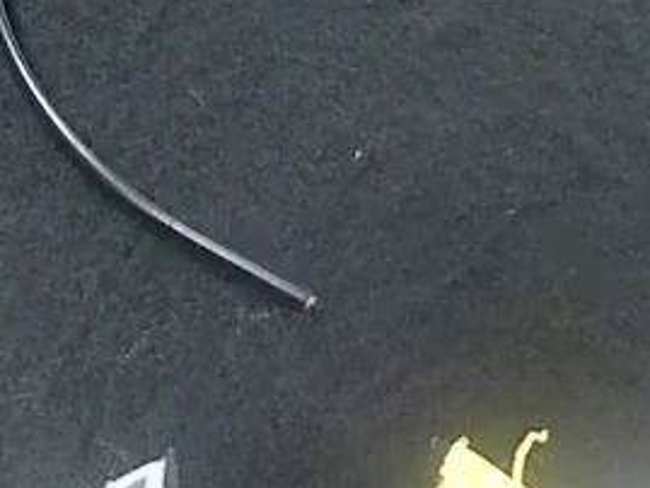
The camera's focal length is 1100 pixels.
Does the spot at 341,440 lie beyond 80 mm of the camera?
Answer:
yes
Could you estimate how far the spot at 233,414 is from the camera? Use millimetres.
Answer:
~187 mm
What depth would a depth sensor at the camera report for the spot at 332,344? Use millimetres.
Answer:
~197 mm
